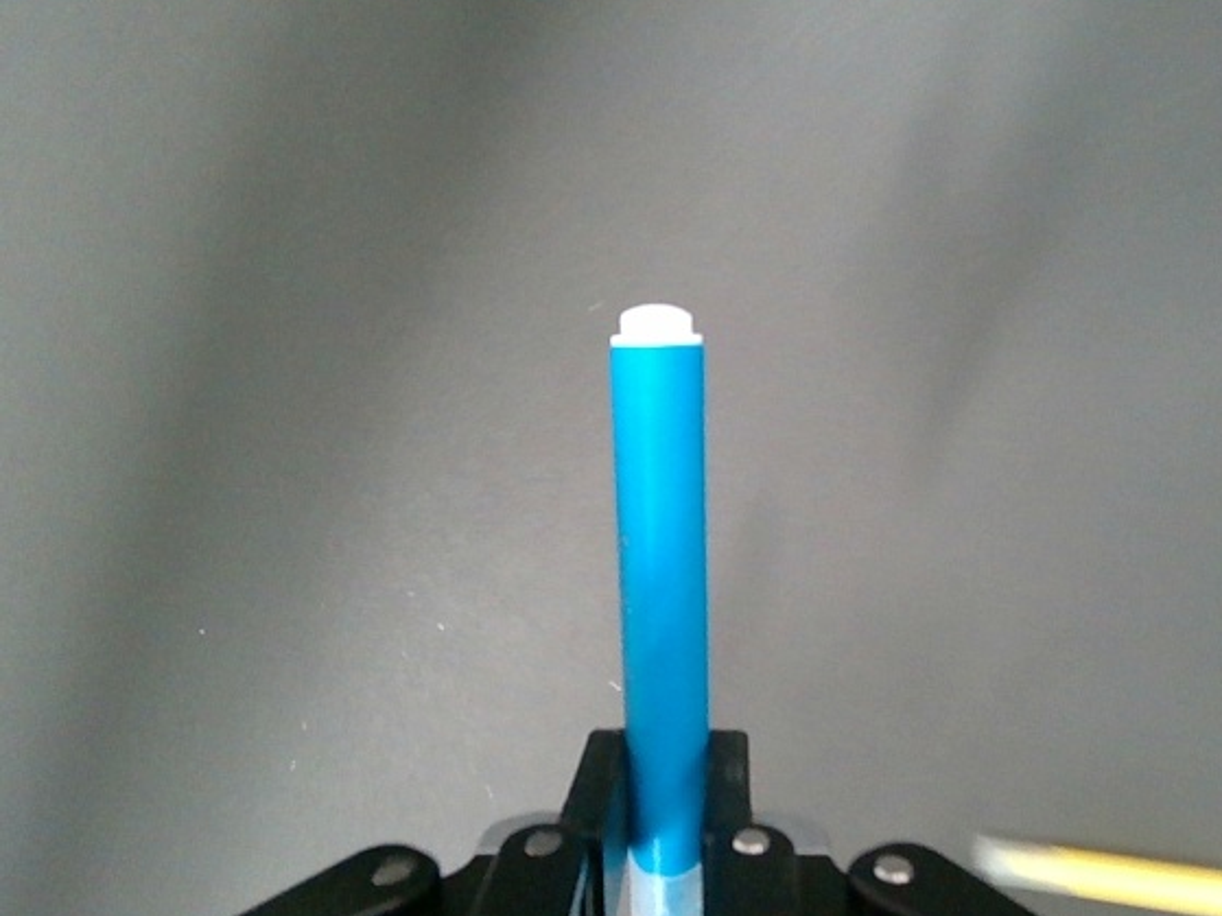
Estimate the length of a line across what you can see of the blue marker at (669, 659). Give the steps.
Actual size ≈ 1.3 cm
Edge pixels: (624, 660), (707, 659)
Size in the image = √((707 − 624)² + (660 − 659)²) = 83 px
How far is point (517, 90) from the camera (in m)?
0.324
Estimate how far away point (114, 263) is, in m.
0.347
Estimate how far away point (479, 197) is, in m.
0.335
